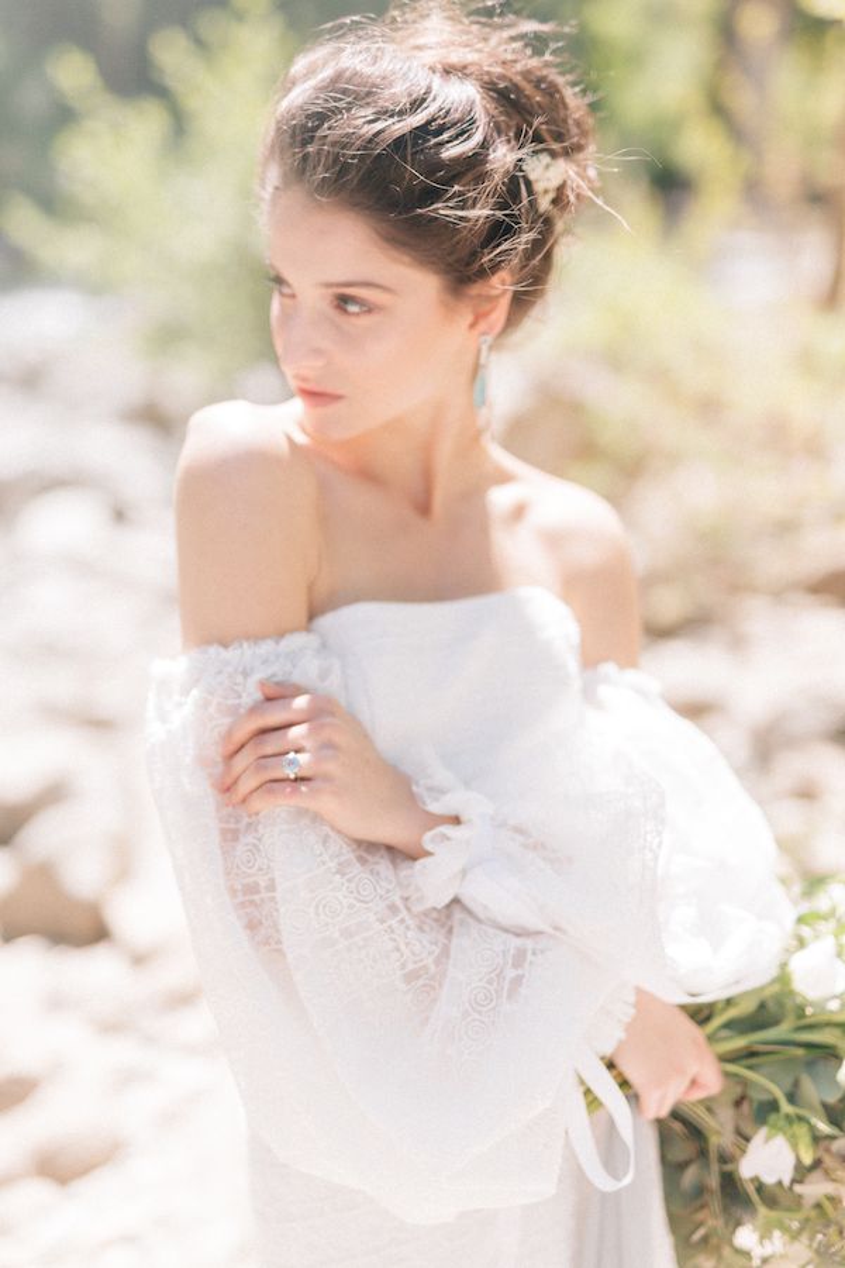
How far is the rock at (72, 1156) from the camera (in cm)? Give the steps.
Edge pixels: (35, 1173), (118, 1138)
True size ≈ 17.0 cm
Size in pixels = √((118 - 35)² + (1173 - 1138)²) = 90 px
Focal length ≈ 1360 px
Depth = focal length × true size / size in pixels = 1360 × 17.0 / 90 = 256.9 cm
